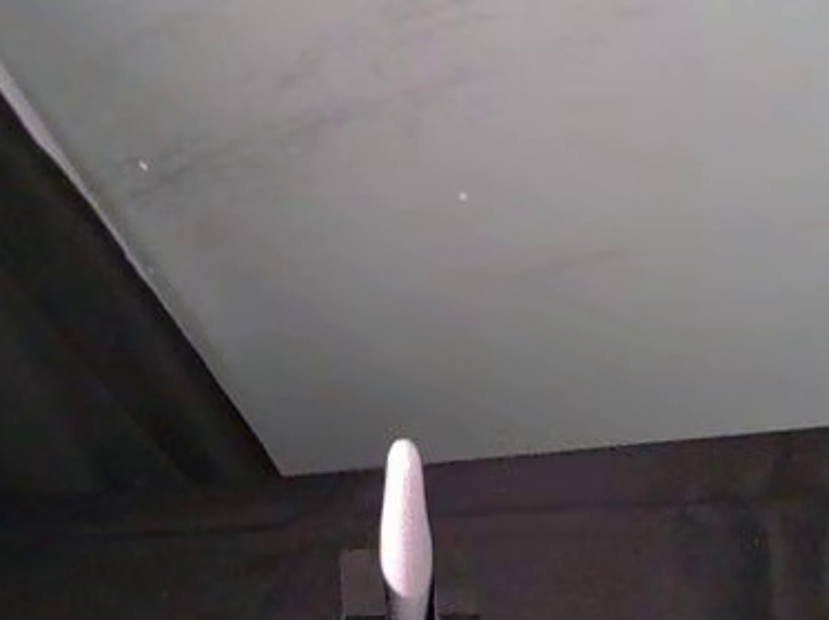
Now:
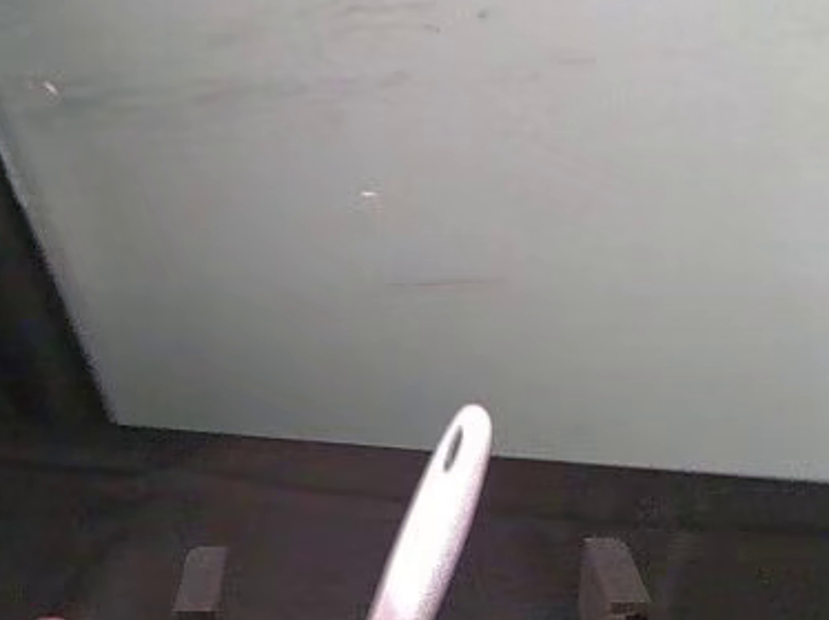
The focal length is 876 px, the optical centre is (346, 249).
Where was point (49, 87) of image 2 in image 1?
[143, 165]
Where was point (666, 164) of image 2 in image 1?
[762, 93]
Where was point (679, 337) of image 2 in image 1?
[824, 269]
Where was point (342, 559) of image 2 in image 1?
[490, 579]
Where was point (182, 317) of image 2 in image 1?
[316, 353]
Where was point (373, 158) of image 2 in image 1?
[458, 158]
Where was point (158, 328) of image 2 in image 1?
[296, 368]
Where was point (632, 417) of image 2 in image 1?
[794, 362]
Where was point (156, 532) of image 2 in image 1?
[309, 580]
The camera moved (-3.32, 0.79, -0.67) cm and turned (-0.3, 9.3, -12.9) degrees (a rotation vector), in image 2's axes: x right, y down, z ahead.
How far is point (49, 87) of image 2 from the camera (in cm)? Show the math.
Match in image 1: (143, 165)
Lens distortion: small
With the camera's turn undone = (143, 165) rotated by (0.3, -9.3, 12.9) degrees = (13, 94)
Disparity in x = 13 - 49 = -36 px
Pixels from centre = 13 - 346 = -333 px
Depth = (focal length × move right - pixels from centre × move ahead) / disparity = (876 × (-3.32) - (-333) × (-0.67)) / (-36) = (-2908.32 - 223.11) / (-36) = -3131.43 / (-36) = 87.0 cm
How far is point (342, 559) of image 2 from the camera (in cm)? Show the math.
Match in image 1: (490, 579)
Lens distortion: small
With the camera's turn undone = (490, 579) rotated by (0.3, -9.3, 12.9) degrees = (272, 579)
Disparity in x = 272 - 342 = -70 px
Pixels from centre = 272 - 346 = -74 px
Depth = (focal length × move right - pixels from centre × move ahead) / disparity = (876 × (-3.32) - (-74) × (-0.67)) / (-70) = (-2908.32 - 49.58) / (-70) = -2957.9 / (-70) = 42.3 cm
